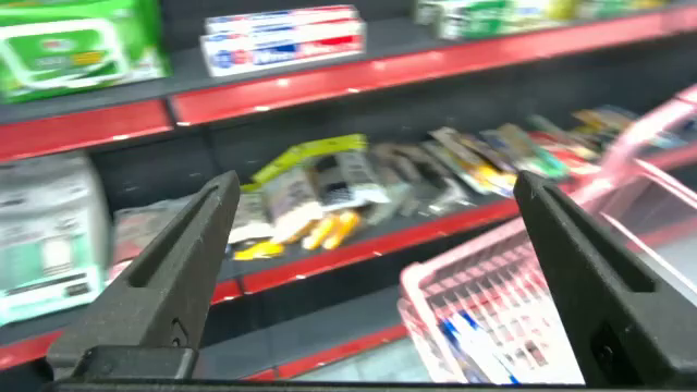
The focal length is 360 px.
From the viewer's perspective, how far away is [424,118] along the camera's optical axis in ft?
3.35

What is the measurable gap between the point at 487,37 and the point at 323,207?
44.2 cm

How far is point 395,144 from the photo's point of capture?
1.01 m

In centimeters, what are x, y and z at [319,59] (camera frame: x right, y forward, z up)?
(-3.5, 51.8, 20.1)

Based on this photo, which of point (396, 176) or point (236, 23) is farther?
point (396, 176)

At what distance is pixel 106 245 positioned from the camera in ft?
2.51

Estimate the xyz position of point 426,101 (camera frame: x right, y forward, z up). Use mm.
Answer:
(228, 990, 266)

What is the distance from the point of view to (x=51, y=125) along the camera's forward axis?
17.32 inches

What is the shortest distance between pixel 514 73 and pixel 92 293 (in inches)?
45.89

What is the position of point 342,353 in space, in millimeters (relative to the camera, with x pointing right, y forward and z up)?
(-4, 1066, -463)

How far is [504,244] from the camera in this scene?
1.854 ft

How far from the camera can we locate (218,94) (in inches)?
18.72

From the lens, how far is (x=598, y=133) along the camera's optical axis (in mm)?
1045

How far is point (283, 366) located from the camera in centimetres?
102.7

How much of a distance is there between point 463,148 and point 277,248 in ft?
1.86

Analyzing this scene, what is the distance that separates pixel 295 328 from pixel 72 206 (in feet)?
2.15

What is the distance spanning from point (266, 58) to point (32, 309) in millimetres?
670

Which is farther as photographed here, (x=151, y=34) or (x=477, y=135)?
(x=477, y=135)

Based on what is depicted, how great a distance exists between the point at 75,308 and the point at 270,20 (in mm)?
664

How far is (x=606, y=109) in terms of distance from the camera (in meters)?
1.13

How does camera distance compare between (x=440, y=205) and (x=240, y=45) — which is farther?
(x=440, y=205)
